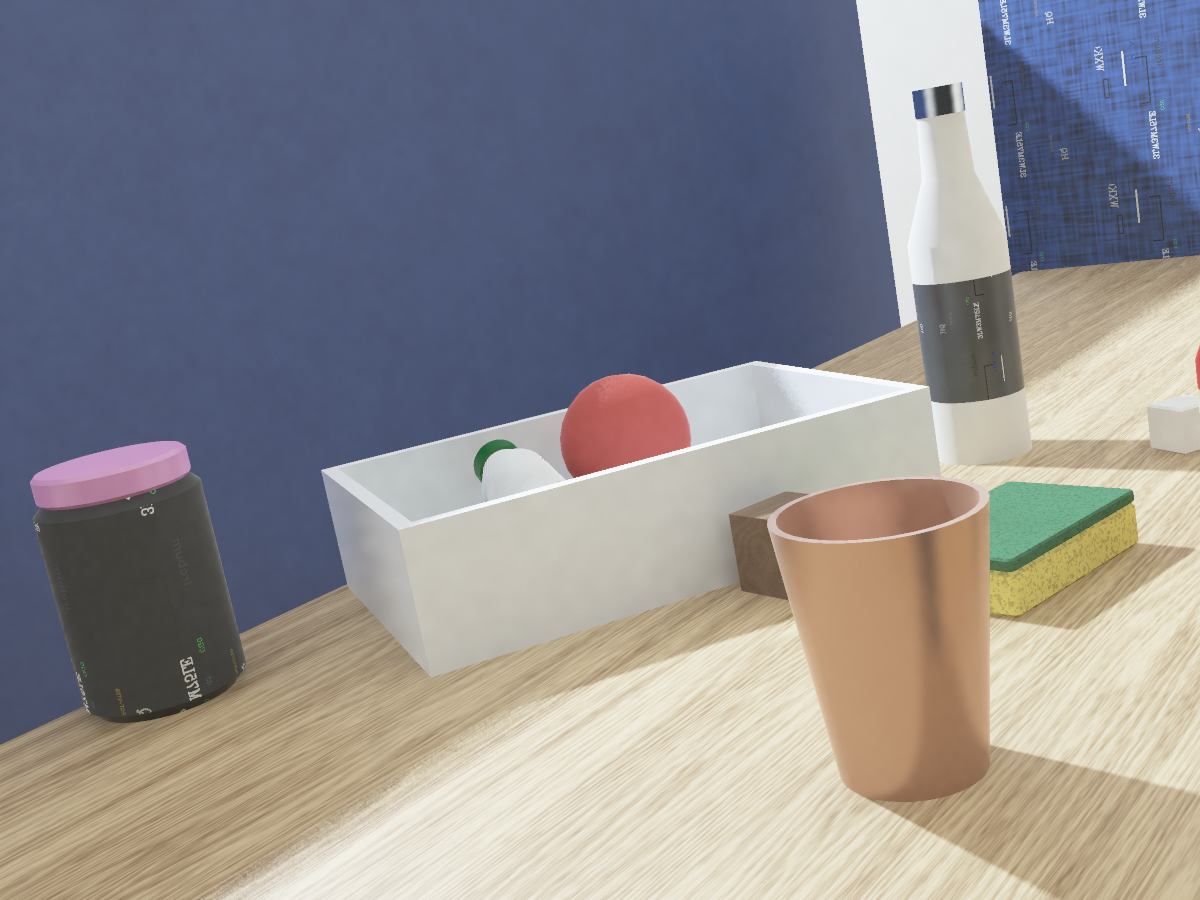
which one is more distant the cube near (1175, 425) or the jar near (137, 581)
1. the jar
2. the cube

2

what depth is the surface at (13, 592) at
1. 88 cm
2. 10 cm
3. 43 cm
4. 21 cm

1

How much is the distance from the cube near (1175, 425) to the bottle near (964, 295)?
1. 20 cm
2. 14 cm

2

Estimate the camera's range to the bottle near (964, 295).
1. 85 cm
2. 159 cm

1

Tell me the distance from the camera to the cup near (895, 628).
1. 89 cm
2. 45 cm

2

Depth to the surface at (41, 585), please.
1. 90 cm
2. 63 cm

1

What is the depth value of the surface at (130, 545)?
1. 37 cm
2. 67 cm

2

